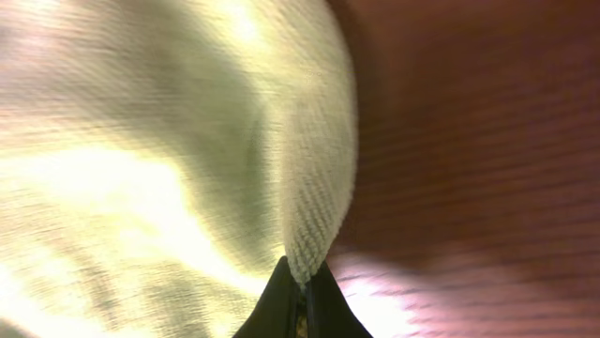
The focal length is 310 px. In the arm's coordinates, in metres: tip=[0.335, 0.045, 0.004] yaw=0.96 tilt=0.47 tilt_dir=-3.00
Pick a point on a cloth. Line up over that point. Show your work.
Cloth: pixel (178, 137)
Where the gripper would land: (311, 260)
Error right in the picture ~ -0.053 m
Error up in the picture ~ 0.044 m
Picture right, in the arm's axes = (cos(yaw), sin(yaw)) = (cos(0.96), sin(0.96)) = (0.574, 0.819)
Picture up, in the arm's axes = (-sin(yaw), cos(yaw)) = (-0.819, 0.574)
Move = error right * picture right + error up * picture up = -0.053 * (0.574, 0.819) + 0.044 * (-0.819, 0.574) = (-0.066, -0.018) m
Target = tip + move = (0.335, 0.045) + (-0.066, -0.018) = (0.269, 0.027) m
Distance to move = sqrt((-0.066)**2 + (-0.018)**2) = 0.068 m
Lined up to begin with (within 0.02 m)? 0.068 >= 0.02, so no
